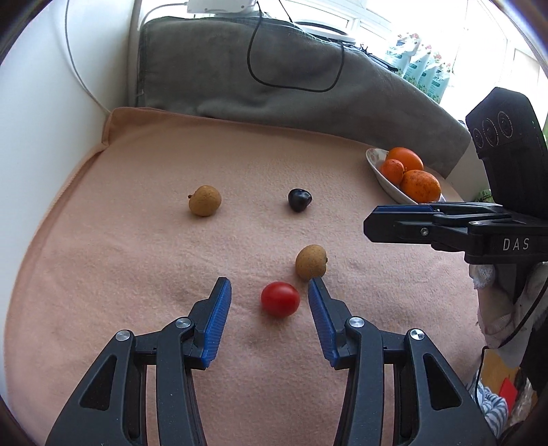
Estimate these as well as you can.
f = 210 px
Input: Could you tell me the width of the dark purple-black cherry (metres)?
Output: 0.024 metres
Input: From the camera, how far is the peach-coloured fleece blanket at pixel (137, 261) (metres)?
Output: 0.138 metres
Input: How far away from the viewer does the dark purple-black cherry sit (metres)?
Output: 0.213 metres
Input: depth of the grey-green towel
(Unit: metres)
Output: 0.283 metres
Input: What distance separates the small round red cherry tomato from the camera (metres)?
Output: 0.128 metres
